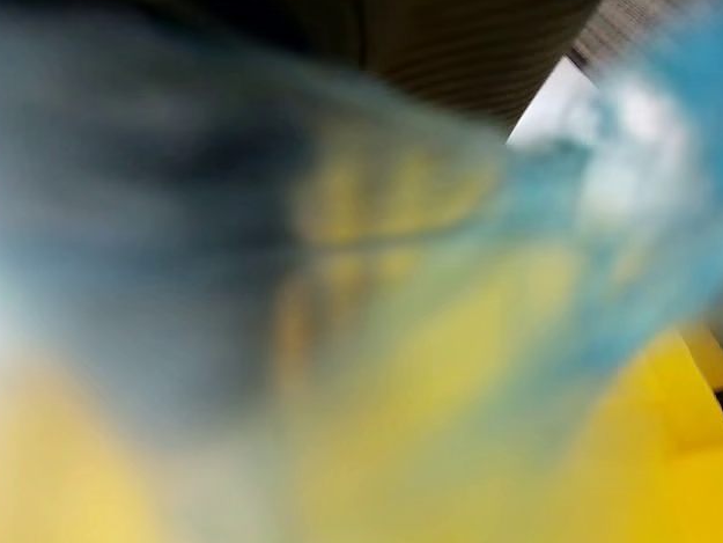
distance camera to the spot at (545, 49): 16.2 cm
measured distance the spot at (244, 394) to the yellow lid at (683, 461): 24.8 cm
the yellow lid at (683, 461) depth (from camera): 19.4 cm
the spot at (262, 468) distance to camera: 17.1 cm
sensor-to-spot at (31, 65) distance: 10.8 cm
